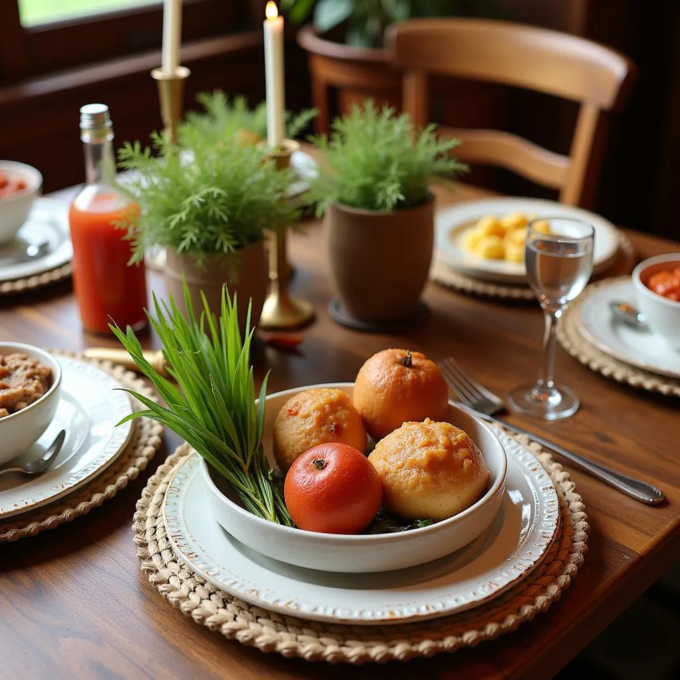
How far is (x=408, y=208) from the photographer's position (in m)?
1.12

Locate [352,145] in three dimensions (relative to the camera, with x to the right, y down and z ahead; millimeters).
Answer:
(16, -253, 1116)

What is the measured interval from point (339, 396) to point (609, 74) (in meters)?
1.04

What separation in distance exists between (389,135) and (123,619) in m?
0.70

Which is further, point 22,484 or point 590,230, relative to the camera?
point 590,230

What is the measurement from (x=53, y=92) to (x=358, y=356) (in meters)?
1.68

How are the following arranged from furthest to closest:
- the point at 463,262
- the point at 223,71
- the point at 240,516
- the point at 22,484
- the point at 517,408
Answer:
the point at 223,71
the point at 463,262
the point at 517,408
the point at 22,484
the point at 240,516

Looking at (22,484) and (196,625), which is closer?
(196,625)

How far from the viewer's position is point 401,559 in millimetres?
673

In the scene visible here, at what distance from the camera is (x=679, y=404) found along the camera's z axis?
1009mm

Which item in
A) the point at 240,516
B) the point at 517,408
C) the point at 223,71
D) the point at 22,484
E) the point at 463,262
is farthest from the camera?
the point at 223,71

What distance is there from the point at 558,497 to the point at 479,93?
223 cm

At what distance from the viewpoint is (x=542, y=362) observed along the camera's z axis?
1.06 meters

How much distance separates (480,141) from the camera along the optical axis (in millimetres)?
1842

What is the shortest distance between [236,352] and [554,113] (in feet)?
7.87

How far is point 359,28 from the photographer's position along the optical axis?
9.36 feet

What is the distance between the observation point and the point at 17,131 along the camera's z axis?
2369 mm

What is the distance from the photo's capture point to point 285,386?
1.04m

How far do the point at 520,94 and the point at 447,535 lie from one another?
8.50 feet

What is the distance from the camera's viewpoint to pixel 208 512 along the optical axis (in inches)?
30.2

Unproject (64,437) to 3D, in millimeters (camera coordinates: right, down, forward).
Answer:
(-282, 100, 882)

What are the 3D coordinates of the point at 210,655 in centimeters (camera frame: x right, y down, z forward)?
(-10, 24, 66)

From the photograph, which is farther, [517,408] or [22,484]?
[517,408]
